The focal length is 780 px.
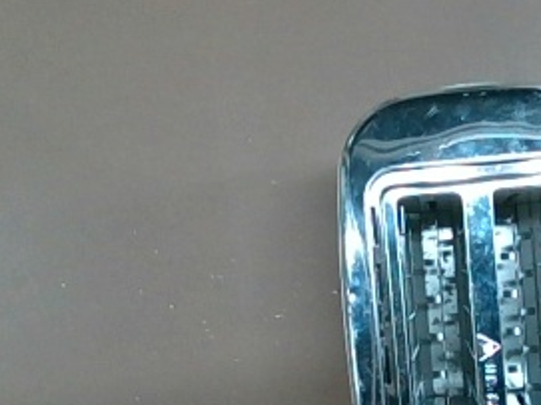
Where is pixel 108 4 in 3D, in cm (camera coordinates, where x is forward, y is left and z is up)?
(65.2, 12.1, 15.0)

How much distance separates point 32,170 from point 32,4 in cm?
12.8

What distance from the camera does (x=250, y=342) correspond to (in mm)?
608

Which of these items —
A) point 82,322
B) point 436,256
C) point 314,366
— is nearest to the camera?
point 436,256

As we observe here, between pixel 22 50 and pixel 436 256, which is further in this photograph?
pixel 22 50

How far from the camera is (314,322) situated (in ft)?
1.96

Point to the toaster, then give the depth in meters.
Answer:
[484,328], 0.398 meters

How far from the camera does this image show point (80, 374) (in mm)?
635

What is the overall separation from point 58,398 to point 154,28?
30.0 centimetres

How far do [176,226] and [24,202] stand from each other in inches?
4.87

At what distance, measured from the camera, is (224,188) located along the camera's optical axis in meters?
0.62

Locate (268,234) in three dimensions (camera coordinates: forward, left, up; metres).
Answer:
(0.611, 0.000, -0.026)

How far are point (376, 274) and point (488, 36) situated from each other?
0.26 m

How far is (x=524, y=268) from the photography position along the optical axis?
44.0 cm

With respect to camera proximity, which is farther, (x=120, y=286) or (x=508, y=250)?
(x=120, y=286)

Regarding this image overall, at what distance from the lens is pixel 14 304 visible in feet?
2.13

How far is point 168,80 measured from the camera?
25.08 inches

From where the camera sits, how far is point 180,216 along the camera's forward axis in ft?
2.06
